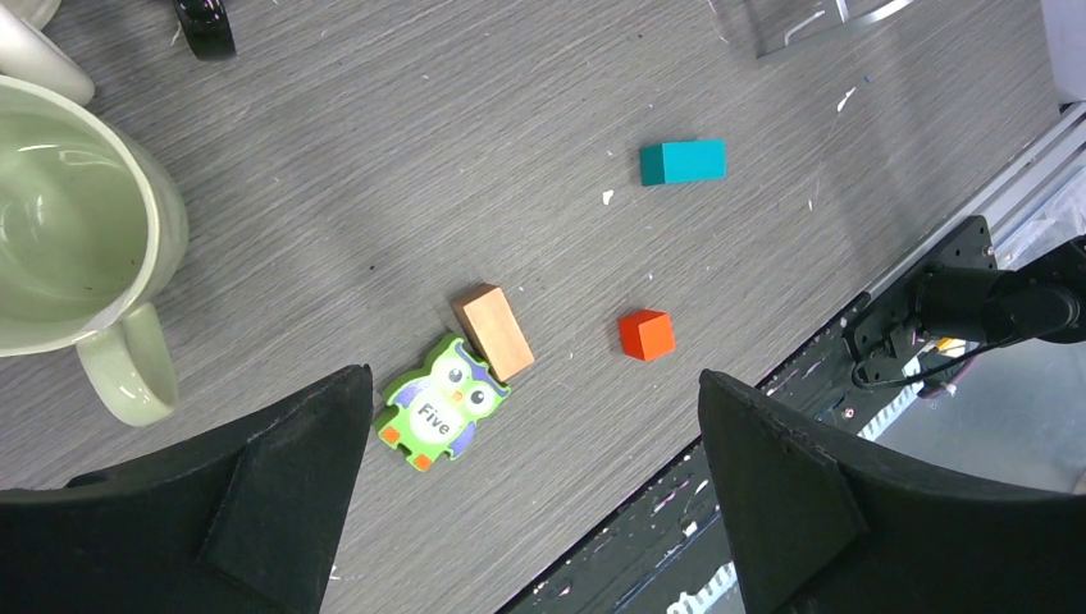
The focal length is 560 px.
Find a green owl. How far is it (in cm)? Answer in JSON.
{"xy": [450, 393], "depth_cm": 31.0}
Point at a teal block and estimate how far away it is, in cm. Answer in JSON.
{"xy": [676, 163], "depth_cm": 34.6}
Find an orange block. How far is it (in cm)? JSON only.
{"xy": [646, 335], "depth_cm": 35.3}
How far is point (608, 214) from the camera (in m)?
0.359
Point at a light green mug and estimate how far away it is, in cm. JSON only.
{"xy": [92, 207], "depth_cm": 24.7}
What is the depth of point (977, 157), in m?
0.517
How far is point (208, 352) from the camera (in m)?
0.274
